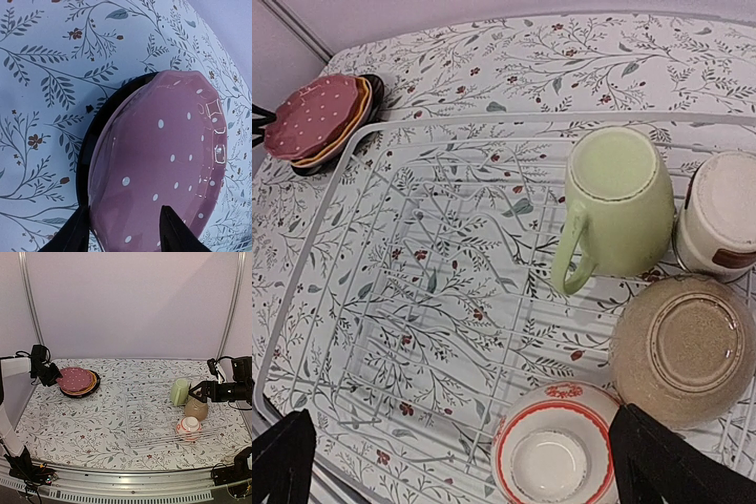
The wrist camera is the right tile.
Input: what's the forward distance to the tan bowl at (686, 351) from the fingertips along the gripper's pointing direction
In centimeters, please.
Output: 6.8 cm
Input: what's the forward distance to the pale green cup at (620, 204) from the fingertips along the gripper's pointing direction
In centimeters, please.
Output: 11.7 cm
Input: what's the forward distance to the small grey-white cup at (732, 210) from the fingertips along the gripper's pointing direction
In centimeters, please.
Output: 9.6 cm
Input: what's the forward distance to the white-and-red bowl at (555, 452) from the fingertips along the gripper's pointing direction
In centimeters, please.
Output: 5.4 cm
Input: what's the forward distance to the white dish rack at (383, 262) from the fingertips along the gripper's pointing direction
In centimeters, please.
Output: 31.6 cm
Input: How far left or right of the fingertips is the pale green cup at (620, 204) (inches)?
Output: right: 3.6 in
